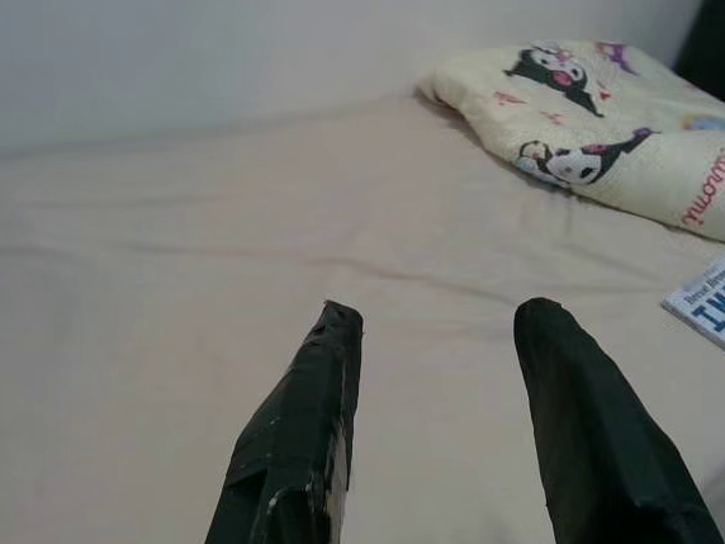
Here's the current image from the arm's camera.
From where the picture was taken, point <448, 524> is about 18.4 inches away.
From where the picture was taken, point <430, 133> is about 40.0 inches away.
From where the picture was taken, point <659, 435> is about 2.6 inches away.
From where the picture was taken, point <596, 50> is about 47.9 inches away.
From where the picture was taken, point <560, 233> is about 31.8 inches away.
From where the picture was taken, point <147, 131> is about 36.7 inches away.
